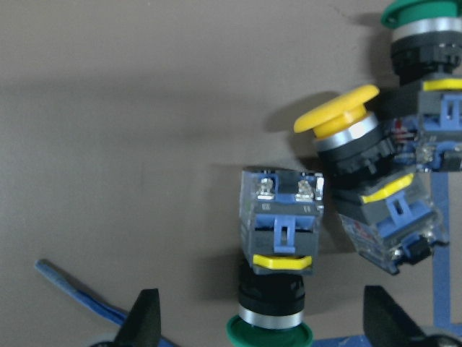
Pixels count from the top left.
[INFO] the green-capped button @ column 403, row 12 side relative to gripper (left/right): right
